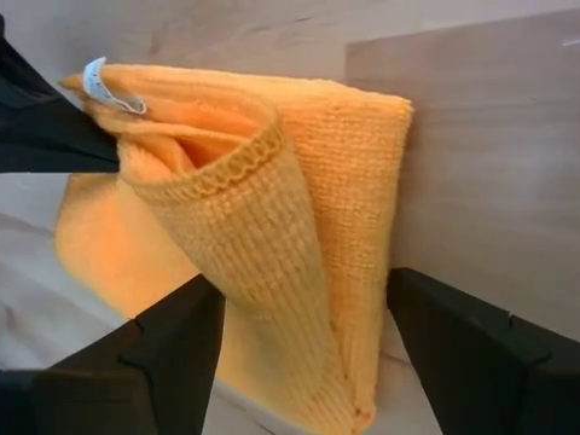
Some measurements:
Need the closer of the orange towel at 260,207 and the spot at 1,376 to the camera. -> spot at 1,376
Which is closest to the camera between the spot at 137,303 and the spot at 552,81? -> spot at 552,81
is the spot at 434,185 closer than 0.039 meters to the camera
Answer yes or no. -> No
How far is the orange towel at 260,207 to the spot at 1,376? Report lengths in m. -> 0.059
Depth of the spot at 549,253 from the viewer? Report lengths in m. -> 0.081
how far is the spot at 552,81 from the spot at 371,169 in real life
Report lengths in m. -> 0.038
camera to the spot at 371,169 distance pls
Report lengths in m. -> 0.092
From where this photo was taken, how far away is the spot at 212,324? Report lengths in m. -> 0.086
